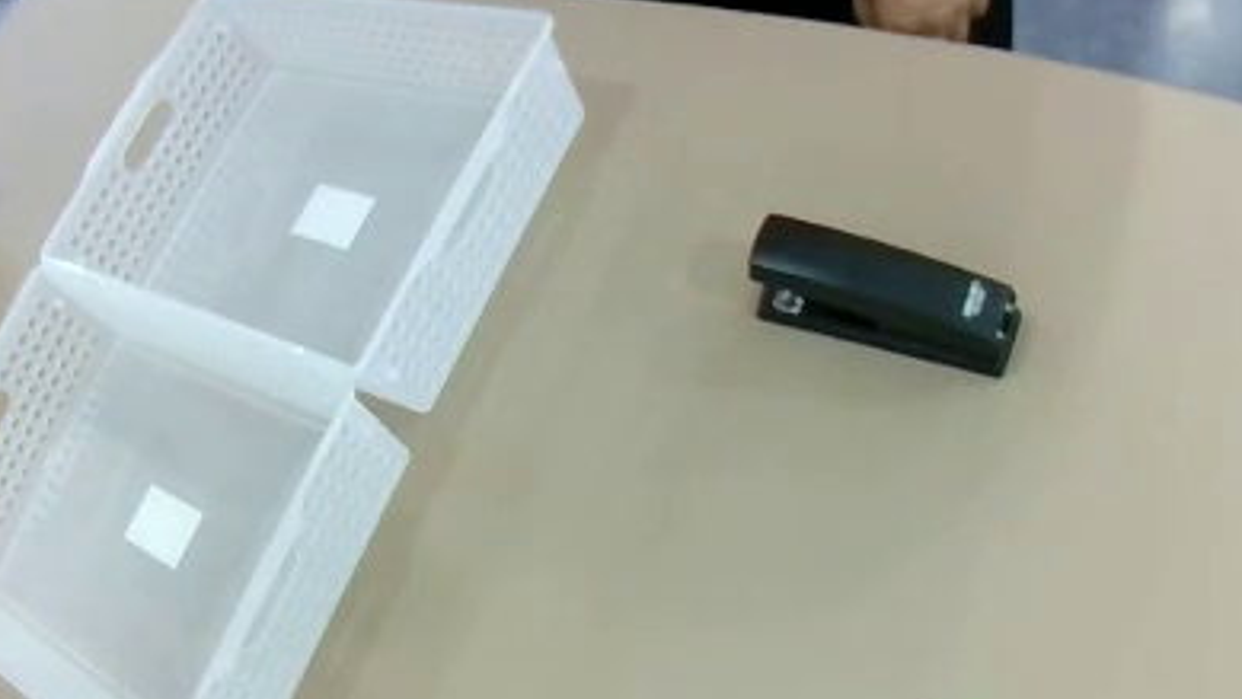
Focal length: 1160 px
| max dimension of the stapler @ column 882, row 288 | 12 centimetres |
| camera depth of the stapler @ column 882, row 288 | 47 centimetres |
